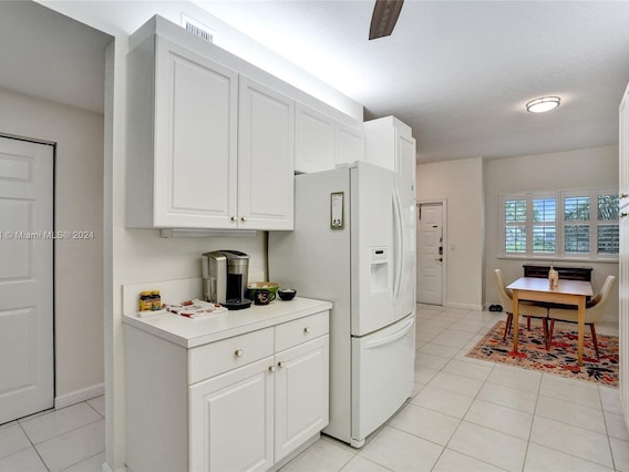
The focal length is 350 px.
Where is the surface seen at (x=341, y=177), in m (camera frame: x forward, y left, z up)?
(2.27, -0.17, 0.37)

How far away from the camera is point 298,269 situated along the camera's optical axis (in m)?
2.47

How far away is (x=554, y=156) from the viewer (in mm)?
6006

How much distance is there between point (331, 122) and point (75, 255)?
7.64 ft

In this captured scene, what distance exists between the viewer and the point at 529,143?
5391 millimetres

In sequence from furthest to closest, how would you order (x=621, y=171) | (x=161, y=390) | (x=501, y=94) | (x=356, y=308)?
(x=501, y=94)
(x=621, y=171)
(x=356, y=308)
(x=161, y=390)

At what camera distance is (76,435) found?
2.33 m

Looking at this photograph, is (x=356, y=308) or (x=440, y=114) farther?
(x=440, y=114)

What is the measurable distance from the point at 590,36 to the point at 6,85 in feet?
13.3

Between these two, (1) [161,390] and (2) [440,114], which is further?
(2) [440,114]

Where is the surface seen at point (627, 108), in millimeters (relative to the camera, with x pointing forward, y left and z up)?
(2395, -2074, 849)

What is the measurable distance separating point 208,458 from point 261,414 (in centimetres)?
32

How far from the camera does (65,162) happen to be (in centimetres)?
272

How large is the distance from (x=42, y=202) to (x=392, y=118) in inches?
119

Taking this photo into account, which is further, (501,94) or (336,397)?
(501,94)

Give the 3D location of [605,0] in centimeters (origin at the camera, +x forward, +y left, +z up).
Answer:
(218, -175, 142)

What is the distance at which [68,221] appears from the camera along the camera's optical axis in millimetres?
2738

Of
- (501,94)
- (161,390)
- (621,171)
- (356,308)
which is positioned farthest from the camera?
(501,94)

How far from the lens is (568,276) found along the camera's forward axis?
5.67m

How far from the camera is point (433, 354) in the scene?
4.04m

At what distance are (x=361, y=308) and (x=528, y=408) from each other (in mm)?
1736

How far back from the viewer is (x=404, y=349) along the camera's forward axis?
269 cm

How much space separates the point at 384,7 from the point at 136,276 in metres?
1.78
